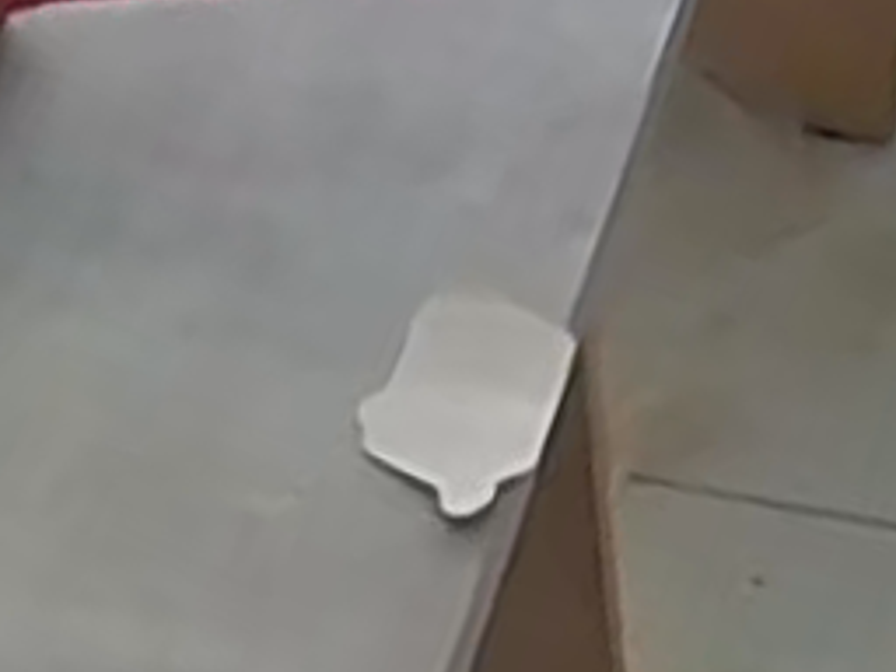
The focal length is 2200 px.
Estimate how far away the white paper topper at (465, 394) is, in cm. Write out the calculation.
Edges: (563, 324), (444, 518)
Real size ≈ 6.1 cm
Size in pixels = √((563 − 444)² + (518 − 324)²) = 228 px
Distance from the camera = focal length × real size / size in pixels = 2200 × 6.1 / 228 = 58.9 cm
